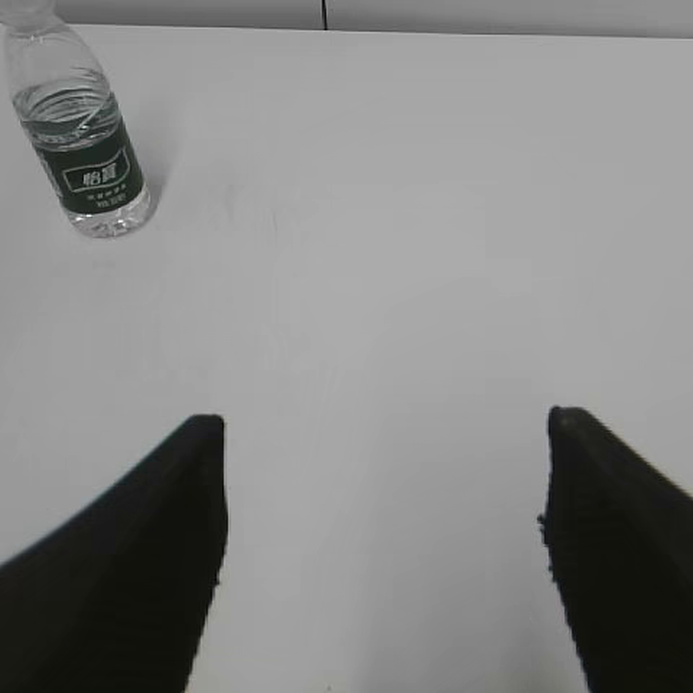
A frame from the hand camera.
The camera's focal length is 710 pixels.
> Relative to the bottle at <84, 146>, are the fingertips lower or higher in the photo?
Lower.
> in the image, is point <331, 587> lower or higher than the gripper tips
Lower.
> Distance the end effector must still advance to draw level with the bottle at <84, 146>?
34.4 centimetres.
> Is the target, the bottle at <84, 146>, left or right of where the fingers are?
Left.
